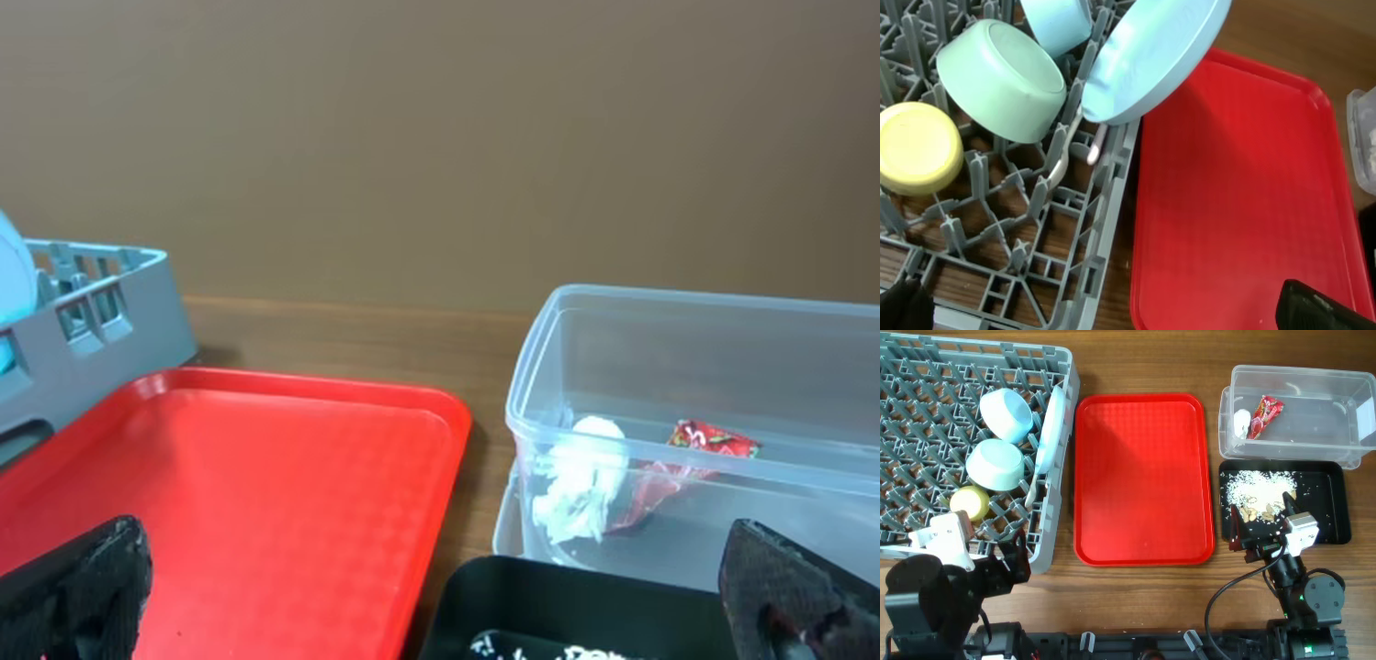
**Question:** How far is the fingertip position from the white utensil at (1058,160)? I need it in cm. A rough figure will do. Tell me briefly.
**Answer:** Looks like 25 centimetres.

